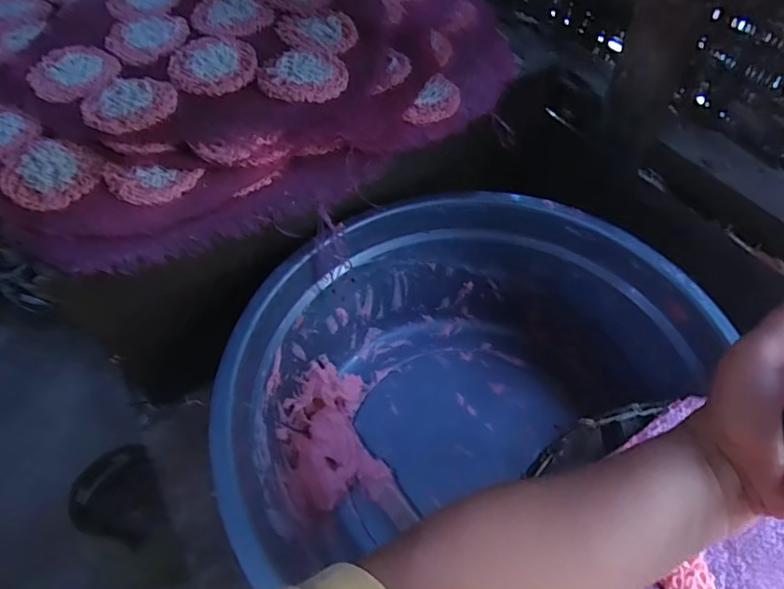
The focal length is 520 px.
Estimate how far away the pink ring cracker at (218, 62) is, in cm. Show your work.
Opposite edges: (168, 63), (257, 68)
Real span ≈ 8.3 cm
Span in the image = √((257 − 168)² + (68 − 63)²) = 89 px
Distance from the camera = focal length × real span ÷ span in the image = 520 × 8.3 ÷ 89 = 48.5 cm
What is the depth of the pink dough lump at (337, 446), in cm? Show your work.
Opposite edges: (306, 371), (343, 496)
Real span ≈ 13.3 cm
Span in the image = √((343 − 306)² + (496 − 371)²) = 130 px
Distance from the camera = focal length × real span ÷ span in the image = 520 × 13.3 ÷ 130 = 53.2 cm
